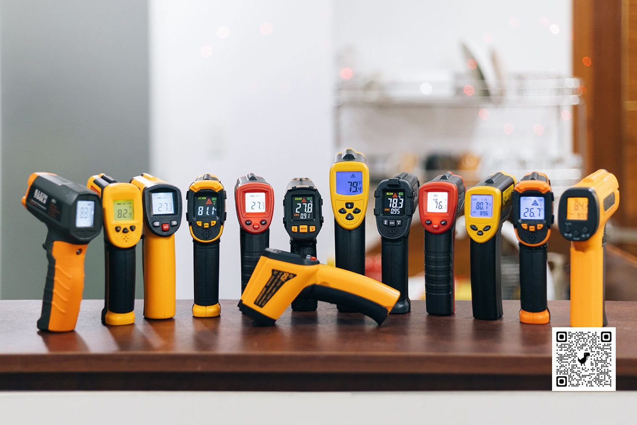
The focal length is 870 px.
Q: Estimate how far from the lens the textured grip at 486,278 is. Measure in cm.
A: ~92.4 cm
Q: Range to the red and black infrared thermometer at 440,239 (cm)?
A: ~94.1 cm
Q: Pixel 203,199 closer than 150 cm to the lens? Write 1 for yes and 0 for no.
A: 1
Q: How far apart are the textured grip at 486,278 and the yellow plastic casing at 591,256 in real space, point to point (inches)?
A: ~4.6 in
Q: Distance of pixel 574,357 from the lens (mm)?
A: ~813 mm
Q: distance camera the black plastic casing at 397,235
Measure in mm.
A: ~950 mm
